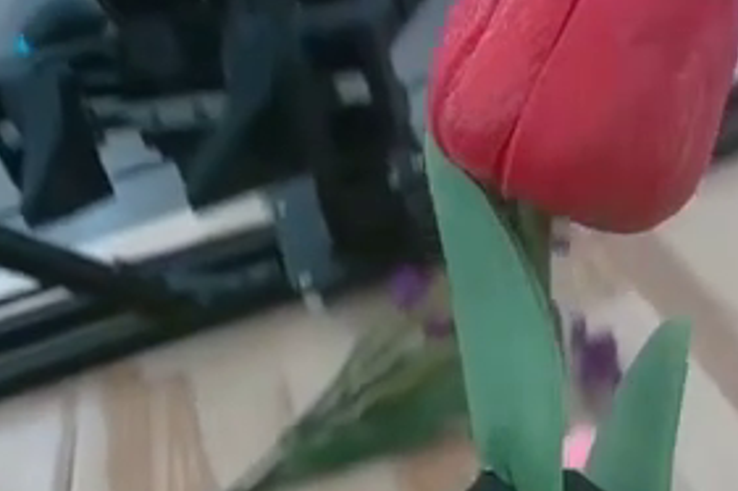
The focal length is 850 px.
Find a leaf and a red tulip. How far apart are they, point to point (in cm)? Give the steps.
Leaf: pixel (634, 455), depth ≈ 10.5 cm
Red tulip: pixel (592, 35), depth ≈ 8.6 cm
Difference in the image plane ≈ 4.5 cm
Depth difference = 10.5 - 8.6 = 1.9 cm
Distance = sqrt(difference in the image plane^2 + depth difference^2) = sqrt(4.5^2 + 1.9^2) = 4.9 cm
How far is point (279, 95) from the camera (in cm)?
33.0
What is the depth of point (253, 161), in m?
0.32
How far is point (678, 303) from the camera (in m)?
0.50
